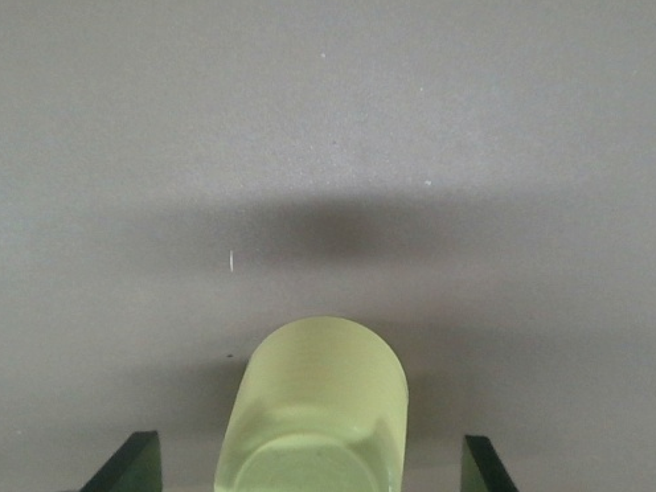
Work out how far the yellow cup at pixel x=311, y=458 is from the camera's viewpoint. Measure in cm. Reply in plain English. Answer: 14.6 centimeters or so.
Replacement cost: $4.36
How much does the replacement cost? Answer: $4.36
Report the depth value at pixel x=217, y=251. Measure in cm. Reply in plain English. Answer: About 22.9 centimeters.
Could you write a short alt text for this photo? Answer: A pale yellow-green cup on a plain grey surface, with the dark tips of a gripper on either side.
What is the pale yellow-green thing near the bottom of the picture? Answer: It looks like a plastic cup.
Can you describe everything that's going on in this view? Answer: A plain grey surface with a few small specks and soft shadows fills most of the view. A pale yellow-green cup sits at the bottom, partly cut off by the edge of the photo. Two dark gripper tips poke in from the bottom, one on each side of it.
